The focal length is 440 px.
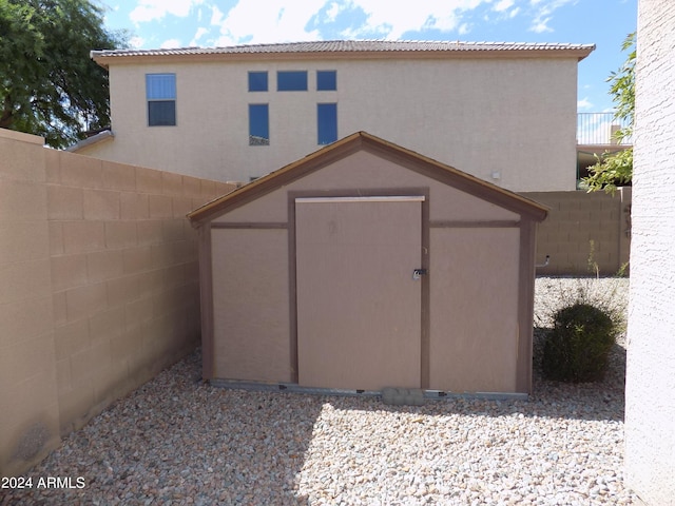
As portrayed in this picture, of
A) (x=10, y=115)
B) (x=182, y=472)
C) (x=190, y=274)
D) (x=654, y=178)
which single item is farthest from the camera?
(x=10, y=115)

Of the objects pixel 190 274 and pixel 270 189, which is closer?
pixel 270 189

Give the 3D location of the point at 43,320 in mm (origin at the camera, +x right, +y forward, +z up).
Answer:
(-2217, 3312, -513)

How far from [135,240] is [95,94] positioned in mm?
16425

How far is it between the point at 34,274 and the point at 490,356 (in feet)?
12.9

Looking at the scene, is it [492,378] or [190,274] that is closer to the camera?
[492,378]

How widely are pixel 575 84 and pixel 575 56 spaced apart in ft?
2.51

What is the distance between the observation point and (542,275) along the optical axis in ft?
35.5

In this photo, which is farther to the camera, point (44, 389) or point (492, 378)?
point (492, 378)

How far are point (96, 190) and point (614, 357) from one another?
6.09 m

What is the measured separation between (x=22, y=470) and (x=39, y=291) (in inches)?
49.8

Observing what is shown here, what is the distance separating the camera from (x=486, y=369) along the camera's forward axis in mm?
4258

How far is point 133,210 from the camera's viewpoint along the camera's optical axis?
14.9ft

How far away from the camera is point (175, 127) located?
1303cm

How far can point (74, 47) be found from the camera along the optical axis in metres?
16.7

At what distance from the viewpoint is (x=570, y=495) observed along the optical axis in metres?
2.82

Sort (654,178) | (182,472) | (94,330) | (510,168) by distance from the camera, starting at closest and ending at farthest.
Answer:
(654,178) → (182,472) → (94,330) → (510,168)

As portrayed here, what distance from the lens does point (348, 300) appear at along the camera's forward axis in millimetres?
4367

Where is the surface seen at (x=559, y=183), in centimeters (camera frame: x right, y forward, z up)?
(648, 1280, 202)

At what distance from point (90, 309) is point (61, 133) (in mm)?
18484

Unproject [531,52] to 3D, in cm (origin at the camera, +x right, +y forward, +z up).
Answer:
(541, 1228, 562)

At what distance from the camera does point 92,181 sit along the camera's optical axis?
12.8ft

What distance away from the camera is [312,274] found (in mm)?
4410
